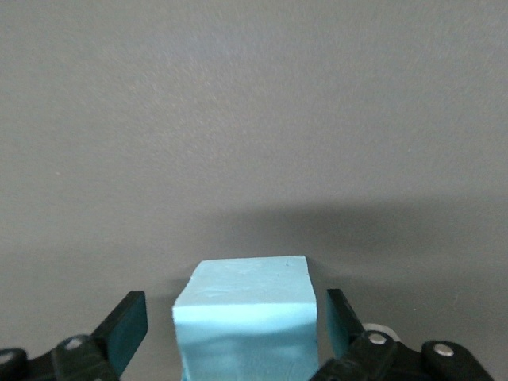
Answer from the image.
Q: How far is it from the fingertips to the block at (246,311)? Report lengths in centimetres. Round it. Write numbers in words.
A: four centimetres
